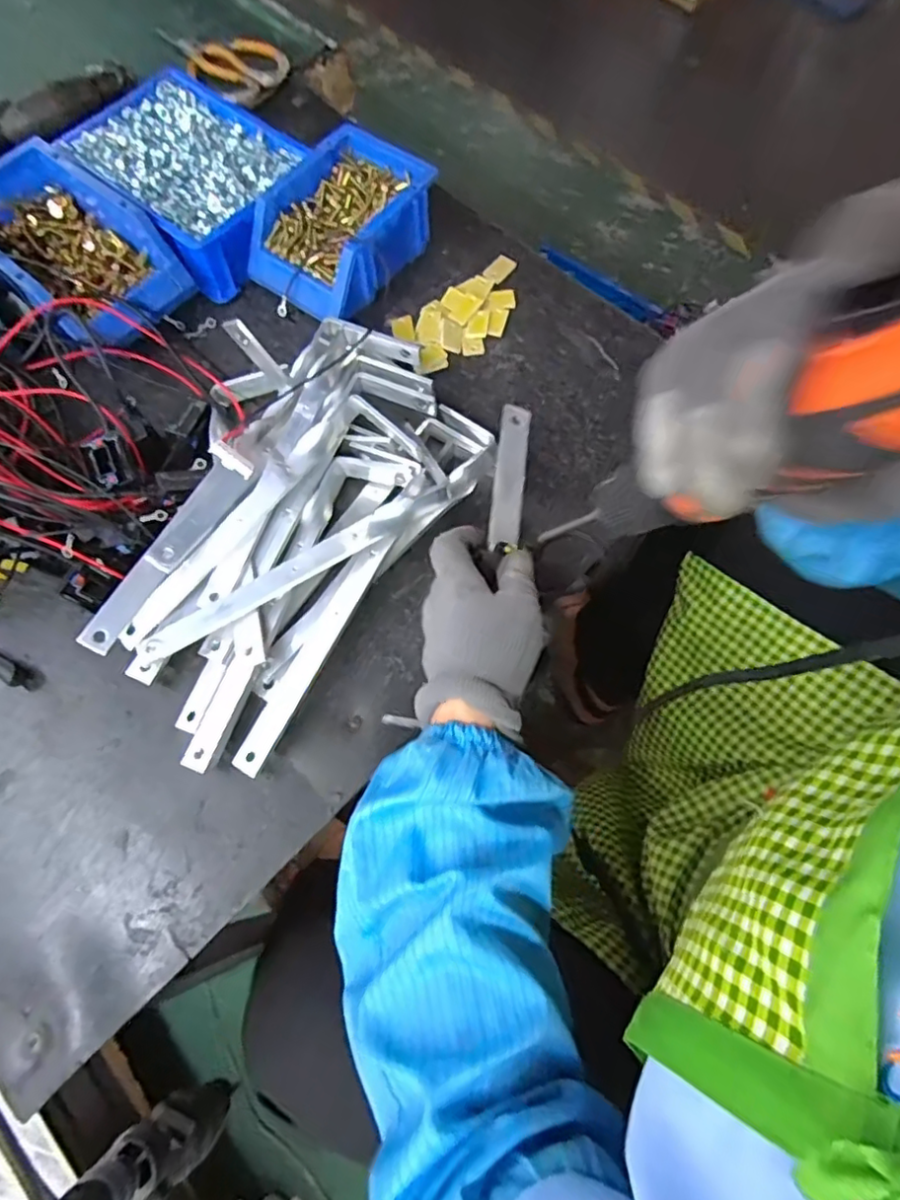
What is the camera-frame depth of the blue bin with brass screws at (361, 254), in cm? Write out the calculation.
Edges: (272, 293), (413, 156)
Actual size across the line of sight ≈ 17.6 cm
Apparent size = √((413 − 272)² + (293 − 156)²) = 197 px
Focal length ≈ 610 px
Distance from the camera = focal length × actual size / apparent size = 610 × 17.6 / 197 = 54.5 cm
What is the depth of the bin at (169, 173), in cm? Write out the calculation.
Edges: (65, 134), (233, 298)
Actual size across the line of sight ≈ 21.8 cm
Apparent size = √((233 − 65)² + (298 − 134)²) = 235 px
Distance from the camera = focal length × actual size / apparent size = 610 × 21.8 / 235 = 56.6 cm
